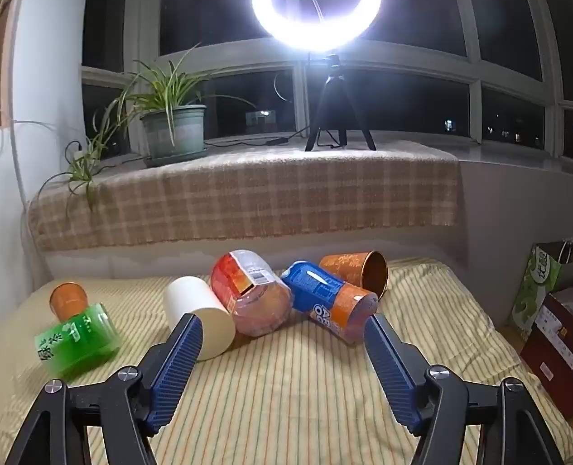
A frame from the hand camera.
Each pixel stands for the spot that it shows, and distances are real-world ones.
distance from the spot at 402,301 to the spot at 196,46 = 122.2 cm
d(the spot at 297,449, the spot at 211,328) = 15.7 cm
estimated depth of the spot at 402,301 = 35.3 cm
depth of the spot at 211,328 = 28.3 cm
distance between the spot at 261,239 and the spot at 94,253 = 36.4 cm
depth at the spot at 346,438 = 18.9 cm
